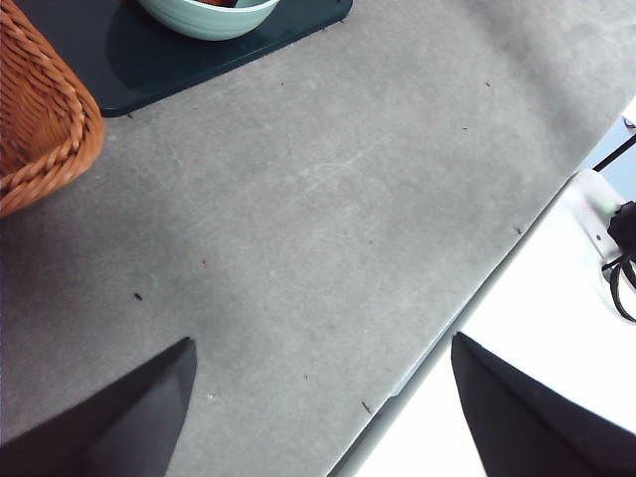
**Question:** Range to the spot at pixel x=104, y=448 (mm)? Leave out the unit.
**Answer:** 81

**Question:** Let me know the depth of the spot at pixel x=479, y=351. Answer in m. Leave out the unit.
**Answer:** 0.11

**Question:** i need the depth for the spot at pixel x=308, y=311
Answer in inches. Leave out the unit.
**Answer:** 12

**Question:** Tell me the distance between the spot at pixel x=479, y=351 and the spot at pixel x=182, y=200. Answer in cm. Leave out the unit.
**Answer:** 23

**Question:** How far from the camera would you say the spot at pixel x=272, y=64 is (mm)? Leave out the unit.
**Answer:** 363

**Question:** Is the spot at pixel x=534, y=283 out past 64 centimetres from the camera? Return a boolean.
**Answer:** false

